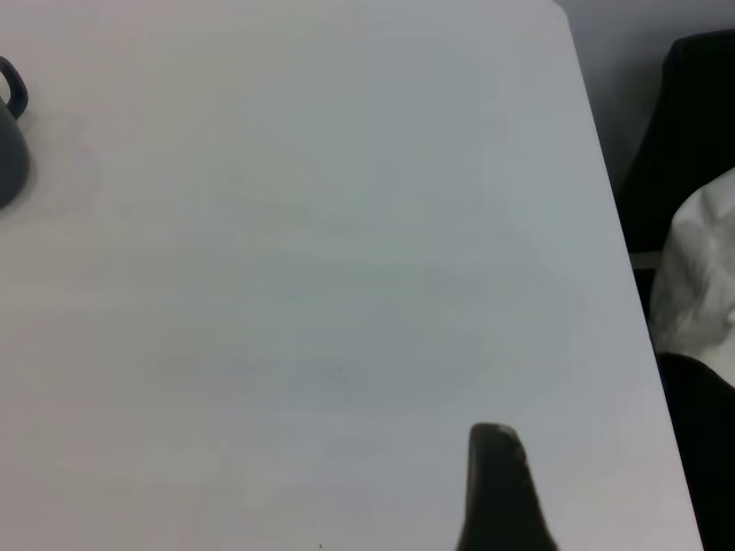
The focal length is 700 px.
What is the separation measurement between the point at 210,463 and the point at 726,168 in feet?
2.416

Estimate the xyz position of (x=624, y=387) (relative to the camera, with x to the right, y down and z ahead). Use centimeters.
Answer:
(19.4, 7.8, 52.0)

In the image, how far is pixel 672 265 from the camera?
2.796 feet

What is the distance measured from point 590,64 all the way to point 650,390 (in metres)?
0.452

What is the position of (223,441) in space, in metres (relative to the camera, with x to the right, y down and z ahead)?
(-0.092, 0.107, 0.469)

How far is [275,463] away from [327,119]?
12.21 inches

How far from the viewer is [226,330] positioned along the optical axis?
0.511m

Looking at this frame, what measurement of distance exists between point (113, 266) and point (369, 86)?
285 millimetres

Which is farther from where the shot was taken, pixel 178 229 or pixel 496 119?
pixel 496 119

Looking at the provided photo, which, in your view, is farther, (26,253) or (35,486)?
(26,253)

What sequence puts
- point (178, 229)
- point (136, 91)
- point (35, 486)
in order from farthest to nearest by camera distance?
point (136, 91) > point (178, 229) > point (35, 486)

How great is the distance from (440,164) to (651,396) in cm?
25.4

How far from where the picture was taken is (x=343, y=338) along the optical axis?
51.7 cm

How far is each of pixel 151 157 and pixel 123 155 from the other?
2.2 centimetres

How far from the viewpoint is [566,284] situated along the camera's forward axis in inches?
22.08

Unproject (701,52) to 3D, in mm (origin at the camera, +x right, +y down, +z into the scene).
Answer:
(364, -246, 756)

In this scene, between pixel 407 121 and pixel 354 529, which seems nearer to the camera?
pixel 354 529

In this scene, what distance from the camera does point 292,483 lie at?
46.0 centimetres

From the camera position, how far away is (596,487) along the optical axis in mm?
479

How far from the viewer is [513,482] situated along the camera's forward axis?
10.3cm

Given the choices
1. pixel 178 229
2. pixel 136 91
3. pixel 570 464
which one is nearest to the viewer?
pixel 570 464

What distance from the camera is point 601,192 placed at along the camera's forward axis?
0.614 meters

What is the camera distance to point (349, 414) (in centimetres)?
48.8
